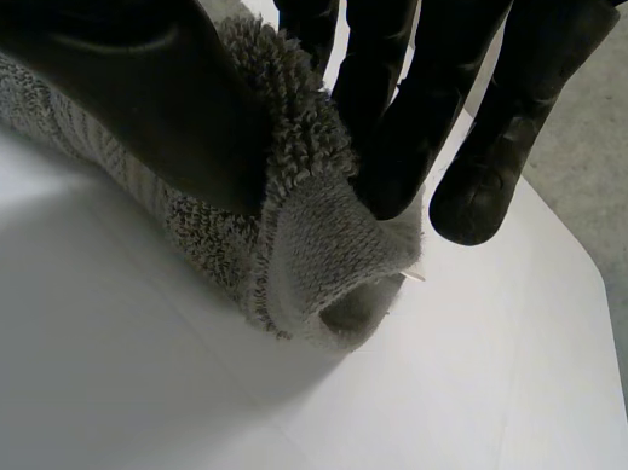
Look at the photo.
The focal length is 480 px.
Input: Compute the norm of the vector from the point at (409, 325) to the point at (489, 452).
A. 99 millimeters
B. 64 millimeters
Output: B.
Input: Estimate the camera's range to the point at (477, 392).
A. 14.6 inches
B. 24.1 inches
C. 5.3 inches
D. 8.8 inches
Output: D.
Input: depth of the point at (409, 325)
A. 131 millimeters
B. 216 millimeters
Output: B.
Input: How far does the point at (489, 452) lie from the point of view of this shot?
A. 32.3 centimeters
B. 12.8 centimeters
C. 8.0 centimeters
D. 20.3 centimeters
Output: D.
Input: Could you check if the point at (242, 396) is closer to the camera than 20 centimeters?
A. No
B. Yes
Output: B.
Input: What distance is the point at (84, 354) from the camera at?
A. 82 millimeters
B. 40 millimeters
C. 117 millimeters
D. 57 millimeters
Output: C.
